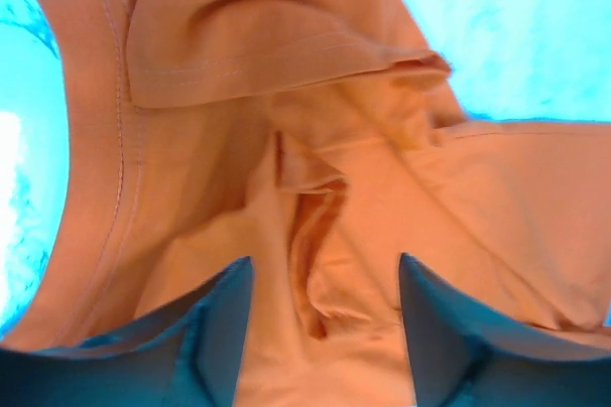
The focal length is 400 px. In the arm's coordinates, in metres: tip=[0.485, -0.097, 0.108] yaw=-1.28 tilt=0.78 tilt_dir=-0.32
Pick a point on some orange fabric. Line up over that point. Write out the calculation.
Orange fabric: at (267, 117)
Going straight down, the gripper lands at: (264, 225)
Gap right in the picture ≈ 0.011 m
Gap up in the picture ≈ 0.053 m
Picture right, in the arm's axes = (cos(yaw), sin(yaw)) = (cos(-1.28), sin(-1.28)) = (0.287, -0.958)
Picture up, in the arm's axes = (-sin(yaw), cos(yaw)) = (0.958, 0.287)
Move = gap right × picture right + gap up × picture up = 0.011 × (0.287, -0.958) + 0.053 × (0.958, 0.287) = (0.054, 0.005) m
New position = tip + move = (0.485, -0.097) + (0.054, 0.005) = (0.539, -0.092) m
Distance to move = √(0.054² + 0.005²) = 0.054 m
Lined up before the move (within 0.02 m)? 0.054 ≥ 0.02, so no
